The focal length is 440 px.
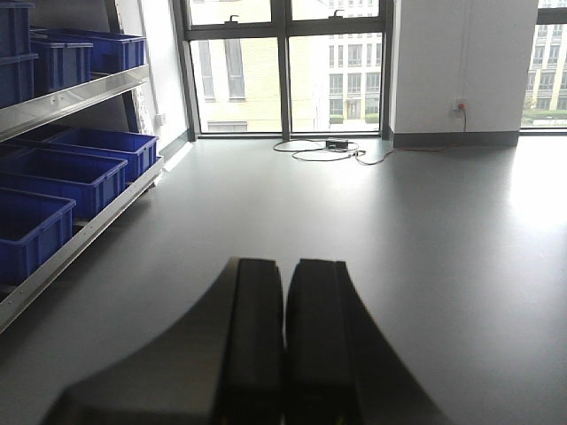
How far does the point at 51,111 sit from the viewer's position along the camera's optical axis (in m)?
1.600

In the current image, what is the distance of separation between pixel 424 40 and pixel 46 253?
2.649 meters

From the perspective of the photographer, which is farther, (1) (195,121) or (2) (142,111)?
(1) (195,121)

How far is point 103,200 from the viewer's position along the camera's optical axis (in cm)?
192.9

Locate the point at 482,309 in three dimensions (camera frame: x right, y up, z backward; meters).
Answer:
(0.708, -0.403, -1.520)

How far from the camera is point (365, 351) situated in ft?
0.282

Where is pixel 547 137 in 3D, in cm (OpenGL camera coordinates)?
(203.4, 41.0, -331.8)

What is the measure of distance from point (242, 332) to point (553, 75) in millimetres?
3955

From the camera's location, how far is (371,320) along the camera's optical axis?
0.101 m

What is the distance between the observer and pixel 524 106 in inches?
135.01

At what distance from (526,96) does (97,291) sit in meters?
3.314

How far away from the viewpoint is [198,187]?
272.9 cm

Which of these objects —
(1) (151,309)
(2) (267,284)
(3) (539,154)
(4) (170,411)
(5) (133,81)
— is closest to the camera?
(4) (170,411)

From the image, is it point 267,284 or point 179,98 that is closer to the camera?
point 267,284

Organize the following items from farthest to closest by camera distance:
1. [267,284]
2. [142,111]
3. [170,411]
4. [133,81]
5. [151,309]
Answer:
[142,111]
[133,81]
[151,309]
[267,284]
[170,411]

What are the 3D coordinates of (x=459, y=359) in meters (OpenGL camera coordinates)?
(0.542, -0.497, -1.309)

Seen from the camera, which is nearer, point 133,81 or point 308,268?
point 308,268

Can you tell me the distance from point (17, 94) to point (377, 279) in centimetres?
143.0

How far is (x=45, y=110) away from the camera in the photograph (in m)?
1.561

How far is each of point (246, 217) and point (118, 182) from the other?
655 millimetres

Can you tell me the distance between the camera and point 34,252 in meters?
1.457

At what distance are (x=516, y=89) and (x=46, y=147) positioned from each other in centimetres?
296.7

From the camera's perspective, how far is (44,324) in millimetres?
1548
